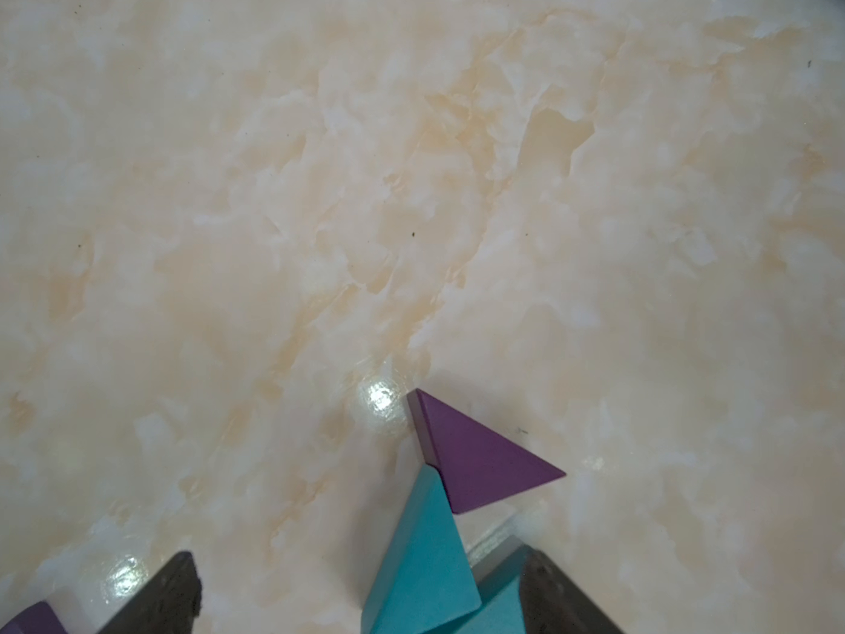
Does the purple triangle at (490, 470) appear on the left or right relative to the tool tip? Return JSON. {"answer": "right"}
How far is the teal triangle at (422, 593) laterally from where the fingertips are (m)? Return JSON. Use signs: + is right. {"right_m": 0.019}
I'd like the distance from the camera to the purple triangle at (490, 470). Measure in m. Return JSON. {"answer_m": 0.138}
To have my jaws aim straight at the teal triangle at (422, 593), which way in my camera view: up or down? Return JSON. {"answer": "down"}
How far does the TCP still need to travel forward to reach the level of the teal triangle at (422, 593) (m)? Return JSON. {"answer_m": 0.020}
